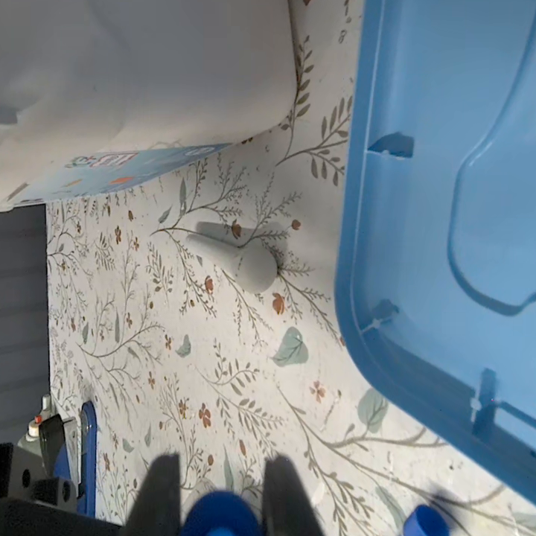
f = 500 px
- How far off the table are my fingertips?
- 5.3 in
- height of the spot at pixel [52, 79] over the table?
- 5.3 in
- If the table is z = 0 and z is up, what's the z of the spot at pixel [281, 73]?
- 0.6 in
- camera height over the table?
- 7.2 in
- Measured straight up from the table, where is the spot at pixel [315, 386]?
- 0.0 in
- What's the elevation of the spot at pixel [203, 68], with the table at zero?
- 2.6 in
